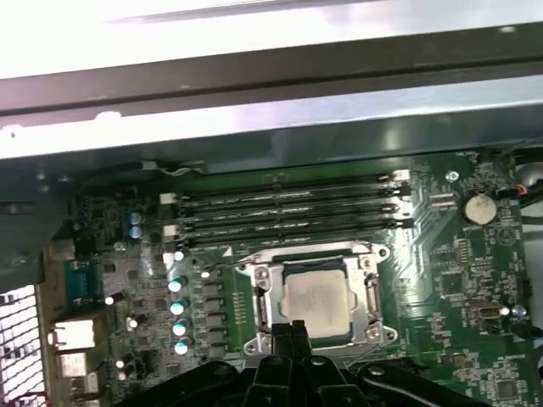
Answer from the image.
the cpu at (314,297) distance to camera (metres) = 0.218
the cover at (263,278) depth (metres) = 0.221
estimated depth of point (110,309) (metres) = 0.224
